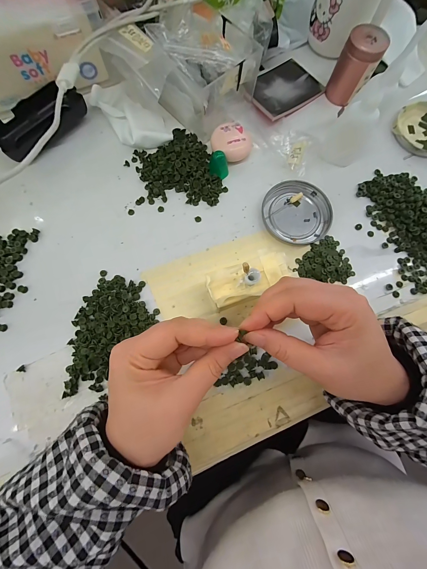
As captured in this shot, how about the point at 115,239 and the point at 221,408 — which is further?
the point at 115,239

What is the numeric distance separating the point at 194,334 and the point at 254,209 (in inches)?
7.38

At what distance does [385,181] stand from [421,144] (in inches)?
2.89

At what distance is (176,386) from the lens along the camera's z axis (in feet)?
0.546

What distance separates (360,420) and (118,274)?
0.844ft

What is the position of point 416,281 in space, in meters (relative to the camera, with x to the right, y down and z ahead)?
(0.224, -0.003, 0.278)

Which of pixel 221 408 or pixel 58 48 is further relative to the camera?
pixel 58 48

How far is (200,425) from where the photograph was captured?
0.785ft

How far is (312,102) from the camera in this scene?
33.1cm

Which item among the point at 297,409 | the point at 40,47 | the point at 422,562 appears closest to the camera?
the point at 422,562

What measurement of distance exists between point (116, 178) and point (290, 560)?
38.8 cm

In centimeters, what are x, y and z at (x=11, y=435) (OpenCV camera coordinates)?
(-18.8, 14.0, 23.3)

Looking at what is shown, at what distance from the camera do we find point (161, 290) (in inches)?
10.61

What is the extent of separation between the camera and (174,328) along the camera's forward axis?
16.6 cm

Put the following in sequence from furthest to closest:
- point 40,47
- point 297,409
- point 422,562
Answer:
1. point 40,47
2. point 297,409
3. point 422,562

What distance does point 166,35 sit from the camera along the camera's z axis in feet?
0.875

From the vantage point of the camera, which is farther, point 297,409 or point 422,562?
point 297,409

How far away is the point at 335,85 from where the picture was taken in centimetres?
32.4

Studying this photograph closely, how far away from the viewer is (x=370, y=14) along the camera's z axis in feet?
0.943

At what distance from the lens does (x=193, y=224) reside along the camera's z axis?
11.39 inches

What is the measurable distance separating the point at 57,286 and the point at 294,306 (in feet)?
0.795

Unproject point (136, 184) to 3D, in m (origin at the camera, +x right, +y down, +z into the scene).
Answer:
(-0.092, -0.120, 0.299)

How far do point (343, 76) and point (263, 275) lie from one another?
28.3cm
